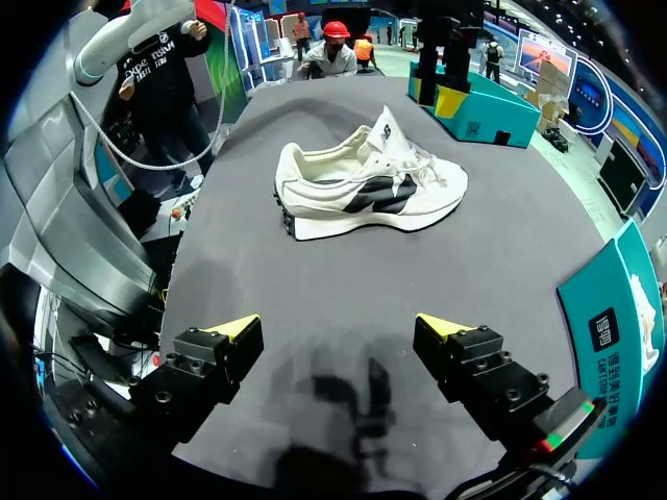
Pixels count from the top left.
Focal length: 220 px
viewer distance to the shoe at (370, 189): 0.253 m.
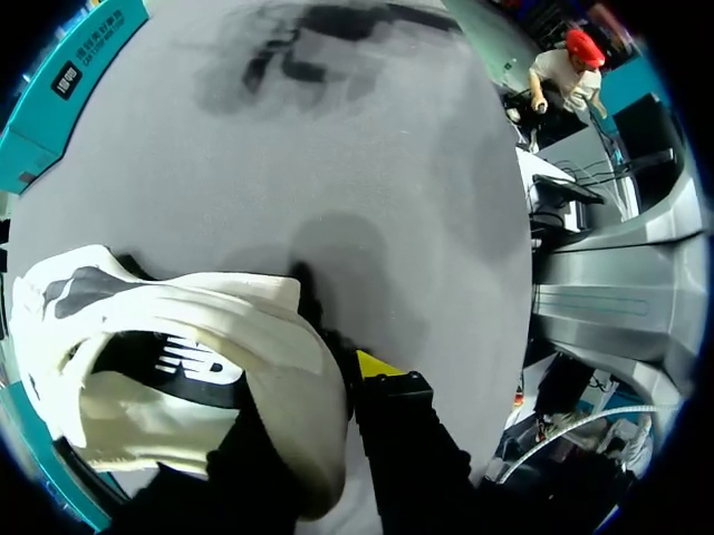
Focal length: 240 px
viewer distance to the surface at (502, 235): 0.192 m.
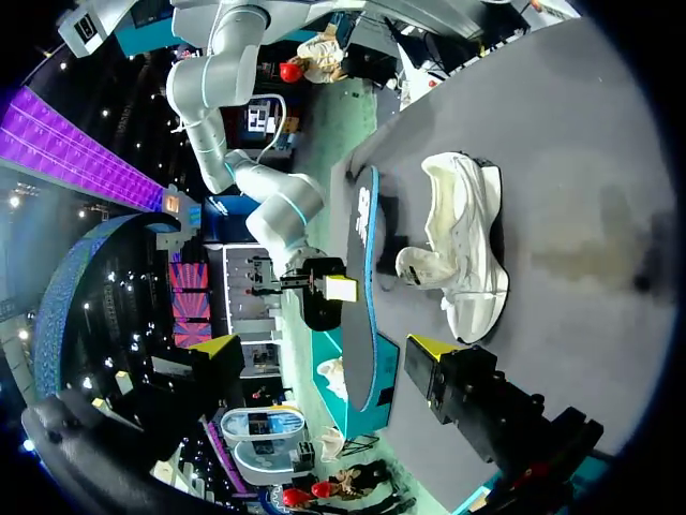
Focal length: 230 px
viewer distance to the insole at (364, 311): 0.203 m.
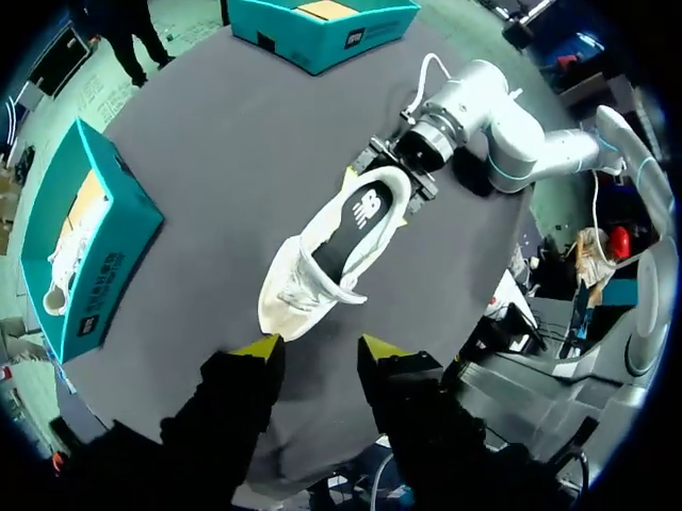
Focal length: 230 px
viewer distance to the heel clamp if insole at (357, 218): 0.324 m.
